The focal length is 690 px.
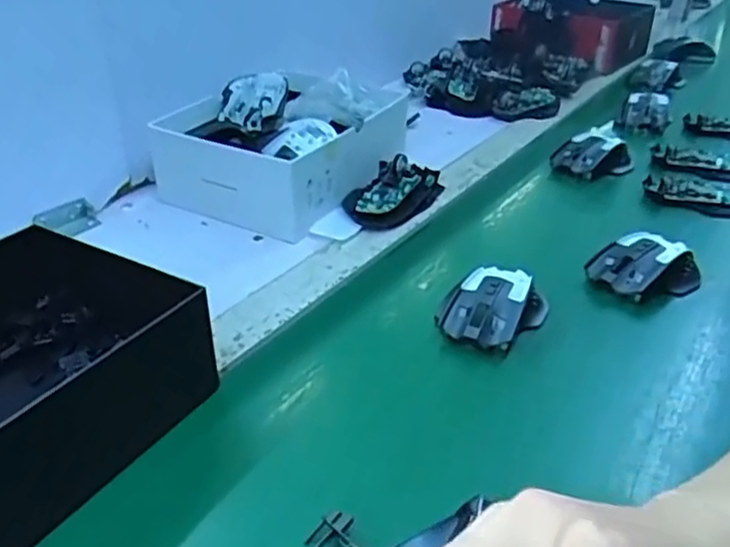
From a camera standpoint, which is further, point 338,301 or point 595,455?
point 338,301

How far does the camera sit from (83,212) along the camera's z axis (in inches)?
28.35

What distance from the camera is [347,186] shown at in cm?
76.3

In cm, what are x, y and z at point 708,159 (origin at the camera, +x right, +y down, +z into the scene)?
(41.6, -13.8, 82.9)

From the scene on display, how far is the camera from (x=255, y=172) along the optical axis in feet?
2.20

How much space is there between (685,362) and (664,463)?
116 millimetres

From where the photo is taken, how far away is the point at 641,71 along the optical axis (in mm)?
1127

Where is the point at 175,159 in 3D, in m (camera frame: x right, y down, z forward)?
(-0.200, -0.120, 0.721)

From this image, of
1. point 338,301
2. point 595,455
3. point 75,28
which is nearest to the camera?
point 595,455

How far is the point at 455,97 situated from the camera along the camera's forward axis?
3.384 ft

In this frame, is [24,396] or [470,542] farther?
[24,396]

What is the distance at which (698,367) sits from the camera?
0.53 metres

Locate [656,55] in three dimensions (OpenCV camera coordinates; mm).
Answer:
(483, -361, 1135)

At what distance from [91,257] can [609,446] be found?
39.2cm

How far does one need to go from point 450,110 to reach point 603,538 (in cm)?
92.0

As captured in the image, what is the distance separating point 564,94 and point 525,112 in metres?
0.09

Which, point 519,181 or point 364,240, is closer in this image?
point 364,240

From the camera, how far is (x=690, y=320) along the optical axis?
1.925 ft

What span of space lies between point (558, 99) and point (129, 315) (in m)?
0.77

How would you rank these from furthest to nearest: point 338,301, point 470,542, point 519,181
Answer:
1. point 519,181
2. point 338,301
3. point 470,542

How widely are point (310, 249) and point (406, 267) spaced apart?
9.8 centimetres

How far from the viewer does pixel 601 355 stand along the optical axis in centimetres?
53.5

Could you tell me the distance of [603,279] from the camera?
60.2cm
